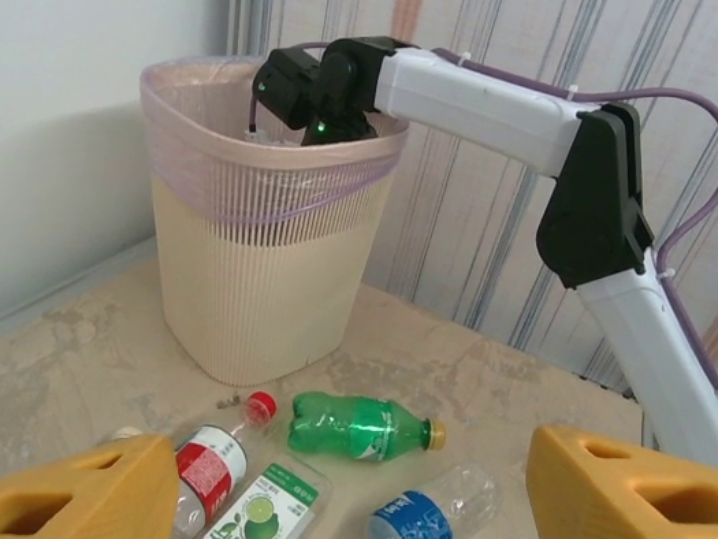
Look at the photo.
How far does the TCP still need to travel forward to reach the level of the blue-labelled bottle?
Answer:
8.5 inches
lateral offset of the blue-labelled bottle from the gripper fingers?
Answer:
right by 2.2 inches
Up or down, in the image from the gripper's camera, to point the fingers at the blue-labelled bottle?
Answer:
down
